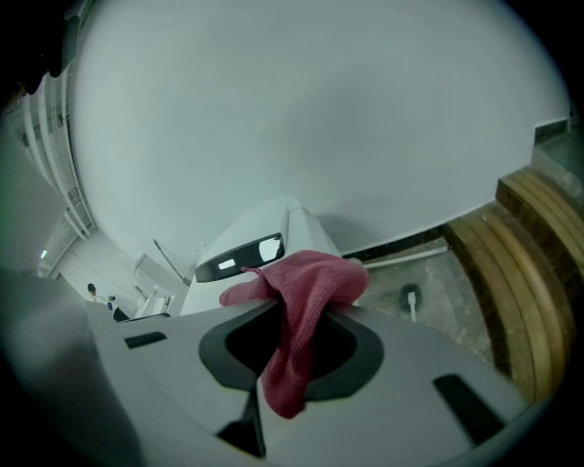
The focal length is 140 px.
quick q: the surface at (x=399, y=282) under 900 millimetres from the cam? yep
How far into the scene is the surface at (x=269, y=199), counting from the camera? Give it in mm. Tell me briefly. The depth is 485 millimetres.
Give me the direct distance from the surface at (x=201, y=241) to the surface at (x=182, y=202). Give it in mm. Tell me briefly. It comes to 276 millimetres.
